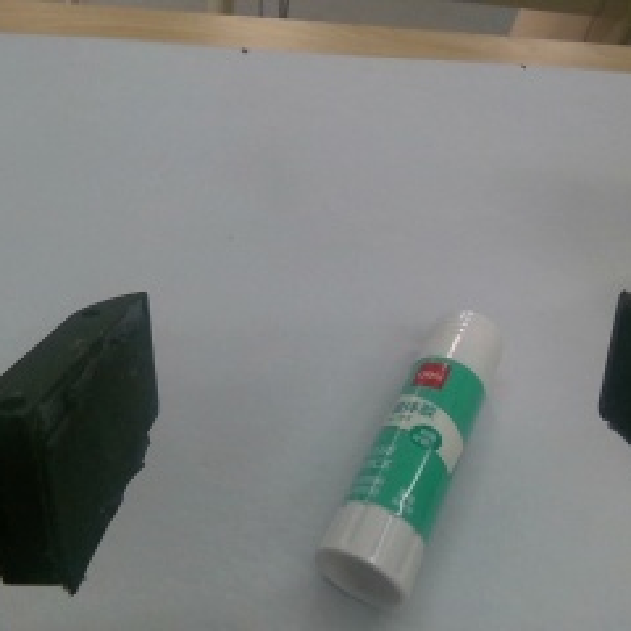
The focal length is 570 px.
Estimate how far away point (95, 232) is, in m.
0.228
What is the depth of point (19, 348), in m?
0.186
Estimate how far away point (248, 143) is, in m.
0.289
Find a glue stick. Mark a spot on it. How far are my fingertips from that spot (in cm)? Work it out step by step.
Where the fingertips would meet: at (372, 348), depth ≈ 11.2 cm
Glue stick: at (377, 535), depth ≈ 13.9 cm
Forward = object depth − fingertip depth = 13.9 − 11.2 = 2.7 cm
Right of the fingertips ≈ 0.4 cm
Down from the fingertips ≈ 4.7 cm
Straight-line distance = √(forward² + right² + down²) = √(2.7² + 0.4² + 4.7²) = 5.4 cm
